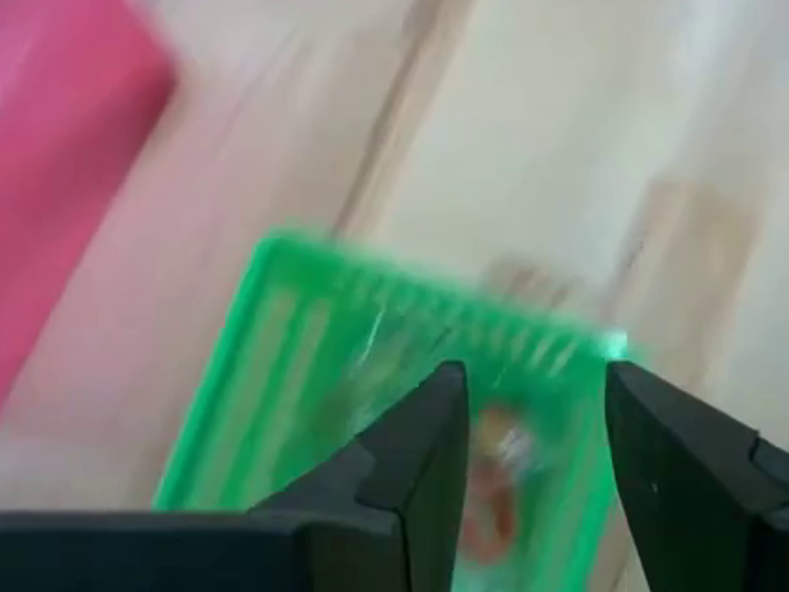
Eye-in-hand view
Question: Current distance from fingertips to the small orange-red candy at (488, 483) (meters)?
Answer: 0.092 m

